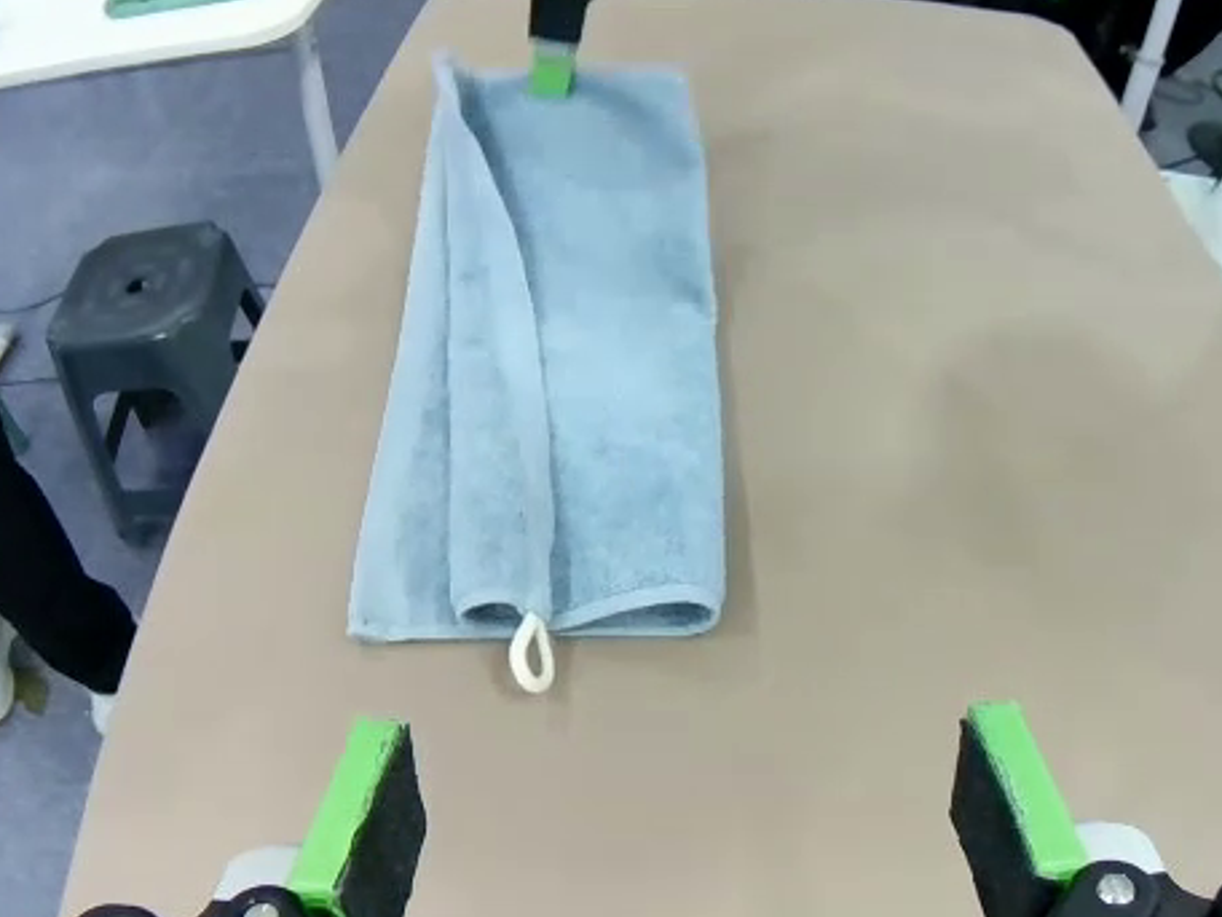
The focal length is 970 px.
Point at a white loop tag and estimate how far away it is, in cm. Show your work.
Location: (537, 679)
Edges: (531, 615), (531, 693)
Span in pixels = 693 − 615 = 78 px
Actual span ≈ 3.2 cm
Depth = focal length × actual span / span in pixels = 970 × 3.2 / 78 = 39.8 cm
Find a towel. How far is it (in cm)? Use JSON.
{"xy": [548, 465], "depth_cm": 43.7}
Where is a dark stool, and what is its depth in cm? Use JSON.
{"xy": [156, 298], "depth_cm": 122.7}
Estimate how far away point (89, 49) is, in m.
0.781
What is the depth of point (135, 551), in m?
1.462
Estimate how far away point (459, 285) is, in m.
0.485
